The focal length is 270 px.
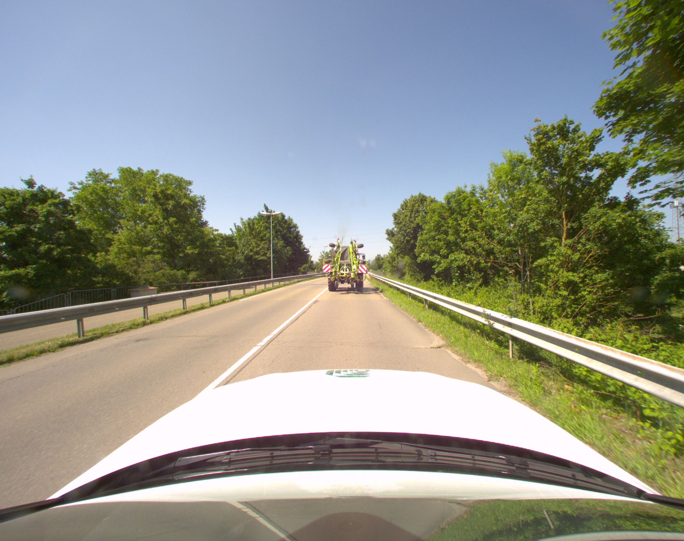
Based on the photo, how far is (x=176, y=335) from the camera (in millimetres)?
6442

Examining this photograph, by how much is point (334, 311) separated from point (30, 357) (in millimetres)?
6997

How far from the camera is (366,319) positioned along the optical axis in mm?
8068

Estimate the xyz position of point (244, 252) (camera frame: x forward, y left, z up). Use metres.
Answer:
(30.49, 10.87, 2.01)

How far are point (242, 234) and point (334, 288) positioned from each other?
2338 cm

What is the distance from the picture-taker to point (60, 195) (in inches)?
621

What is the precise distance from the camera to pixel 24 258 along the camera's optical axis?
13.4 metres

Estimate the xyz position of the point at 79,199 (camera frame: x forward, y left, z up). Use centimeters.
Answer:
(3196, 3080, 818)

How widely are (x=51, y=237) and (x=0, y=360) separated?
14.5 m

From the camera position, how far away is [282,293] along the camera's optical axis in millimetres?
16798

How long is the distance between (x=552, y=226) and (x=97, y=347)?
47.0ft

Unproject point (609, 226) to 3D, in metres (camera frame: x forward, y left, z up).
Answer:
(7.89, -7.83, 1.27)

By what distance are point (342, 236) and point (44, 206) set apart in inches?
644

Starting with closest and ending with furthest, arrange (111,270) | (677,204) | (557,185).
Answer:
(677,204), (557,185), (111,270)

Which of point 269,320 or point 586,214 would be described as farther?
point 586,214

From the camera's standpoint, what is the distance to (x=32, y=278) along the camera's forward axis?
13.2 m

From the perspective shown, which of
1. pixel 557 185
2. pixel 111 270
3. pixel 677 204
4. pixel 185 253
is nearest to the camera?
pixel 677 204

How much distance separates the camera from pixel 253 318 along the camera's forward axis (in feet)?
27.9

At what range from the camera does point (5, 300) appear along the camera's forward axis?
40.8ft

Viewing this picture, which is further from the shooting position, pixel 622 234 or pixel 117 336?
pixel 622 234

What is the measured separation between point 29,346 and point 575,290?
15.9 meters

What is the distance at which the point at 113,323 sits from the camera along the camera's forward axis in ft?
27.9

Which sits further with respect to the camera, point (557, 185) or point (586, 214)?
point (557, 185)
